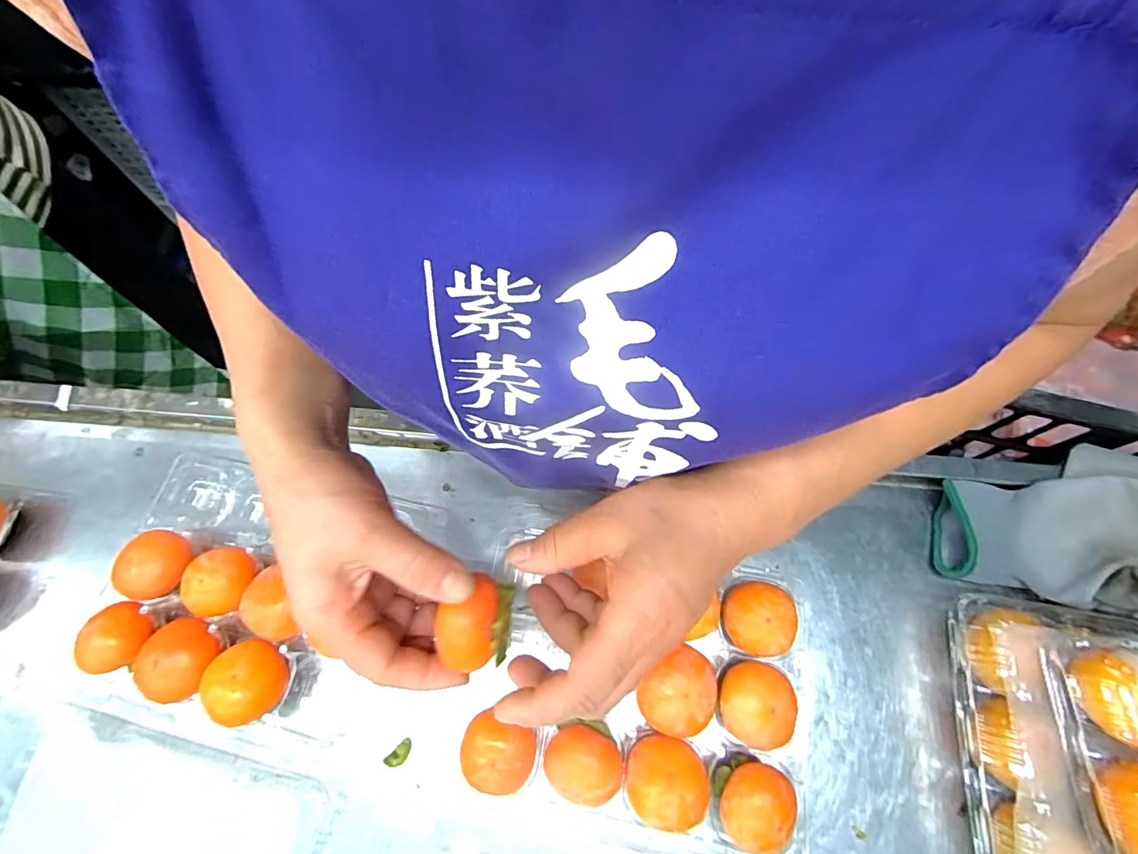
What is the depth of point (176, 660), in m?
0.317
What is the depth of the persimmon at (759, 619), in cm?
33.7
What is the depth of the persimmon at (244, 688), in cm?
33.3
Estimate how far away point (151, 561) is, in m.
0.349
